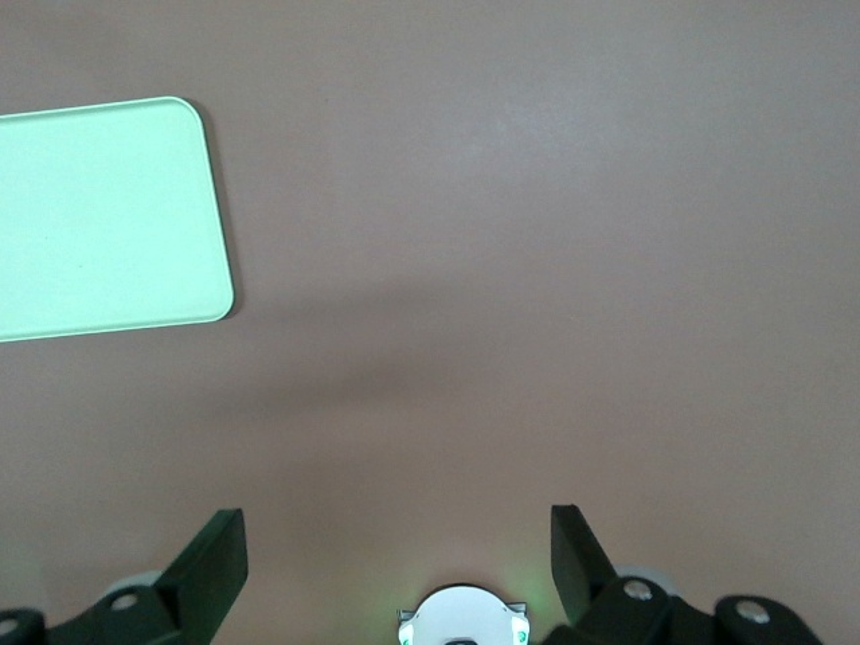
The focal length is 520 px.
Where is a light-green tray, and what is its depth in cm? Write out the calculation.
Pixel: (112, 235)
Opposite edges: (96, 106), (118, 329)
Apparent size = √((118 - 96)² + (329 - 106)²) = 224 px
Real size ≈ 26.8 cm
Distance from the camera = focal length · real size / apparent size = 520 · 26.8 / 224 = 62.2 cm
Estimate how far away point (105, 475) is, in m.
0.71
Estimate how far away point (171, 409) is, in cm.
68.8
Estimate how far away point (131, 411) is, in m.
0.69
